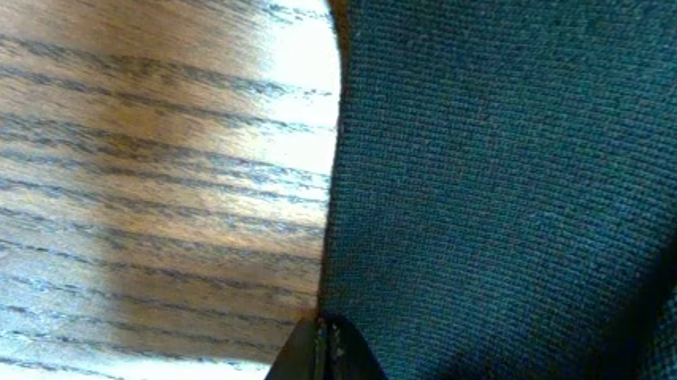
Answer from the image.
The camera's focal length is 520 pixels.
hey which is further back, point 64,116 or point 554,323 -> Point 554,323
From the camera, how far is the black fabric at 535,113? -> 8.9 centimetres
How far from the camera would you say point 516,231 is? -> 9.5 centimetres
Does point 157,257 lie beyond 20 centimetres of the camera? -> No
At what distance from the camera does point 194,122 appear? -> 8.2 centimetres
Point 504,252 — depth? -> 9.5 centimetres
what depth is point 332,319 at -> 9.3 centimetres
